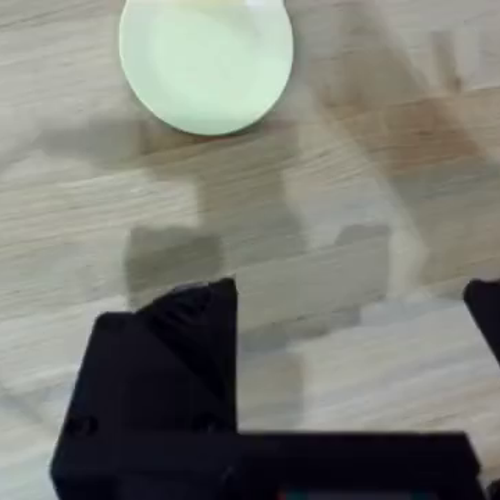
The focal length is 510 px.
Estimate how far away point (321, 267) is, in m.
0.37
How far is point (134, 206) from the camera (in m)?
0.35
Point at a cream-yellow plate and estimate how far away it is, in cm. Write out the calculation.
Position in the image: (204, 63)
Endpoints: (121, 68), (290, 68)
Size in the image = 290 - 121 = 169 px
Actual size ~ 11.2 cm
Depth = focal length * actual size / size in the image = 510 * 11.2 / 169 = 33.8 cm
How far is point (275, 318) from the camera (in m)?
0.37
